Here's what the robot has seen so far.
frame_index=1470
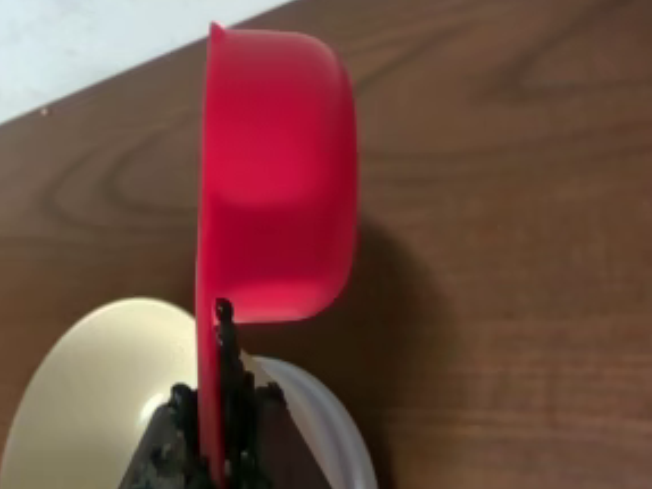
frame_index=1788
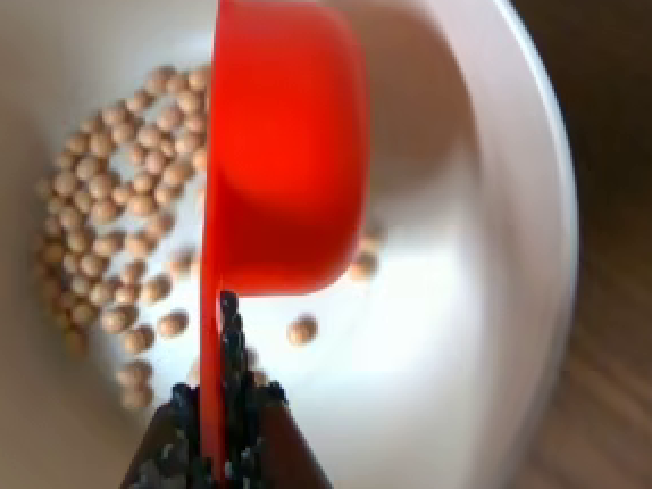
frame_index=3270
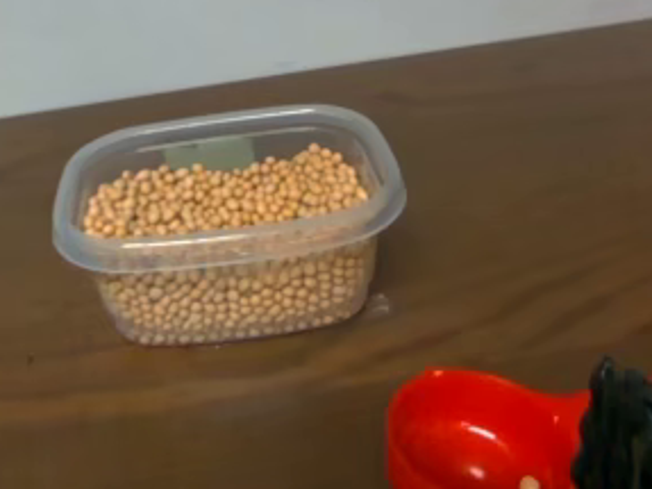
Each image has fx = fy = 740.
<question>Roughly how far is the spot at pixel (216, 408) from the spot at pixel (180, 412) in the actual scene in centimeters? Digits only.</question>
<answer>1.6</answer>
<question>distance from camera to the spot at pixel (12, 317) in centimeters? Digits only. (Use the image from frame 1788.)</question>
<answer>20.2</answer>
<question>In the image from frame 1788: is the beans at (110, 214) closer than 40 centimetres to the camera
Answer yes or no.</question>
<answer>Yes</answer>
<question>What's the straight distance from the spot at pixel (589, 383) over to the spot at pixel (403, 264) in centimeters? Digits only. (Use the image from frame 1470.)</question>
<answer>10.1</answer>
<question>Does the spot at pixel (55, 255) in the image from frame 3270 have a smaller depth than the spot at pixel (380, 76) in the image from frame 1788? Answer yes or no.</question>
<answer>No</answer>
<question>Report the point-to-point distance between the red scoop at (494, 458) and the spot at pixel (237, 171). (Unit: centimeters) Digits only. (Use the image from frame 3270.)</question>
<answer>18.8</answer>
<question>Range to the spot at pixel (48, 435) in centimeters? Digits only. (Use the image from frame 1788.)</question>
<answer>19.0</answer>
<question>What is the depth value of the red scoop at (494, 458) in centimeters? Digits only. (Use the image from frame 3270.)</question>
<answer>29.1</answer>
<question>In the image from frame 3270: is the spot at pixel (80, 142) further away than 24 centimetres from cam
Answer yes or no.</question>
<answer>Yes</answer>
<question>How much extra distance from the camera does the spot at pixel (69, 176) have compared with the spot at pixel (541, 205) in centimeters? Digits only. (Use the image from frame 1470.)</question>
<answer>24.0</answer>
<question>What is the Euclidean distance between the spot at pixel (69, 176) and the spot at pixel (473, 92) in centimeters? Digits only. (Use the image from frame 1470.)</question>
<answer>35.0</answer>
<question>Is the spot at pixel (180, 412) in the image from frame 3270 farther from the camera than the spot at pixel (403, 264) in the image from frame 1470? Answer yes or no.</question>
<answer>No</answer>
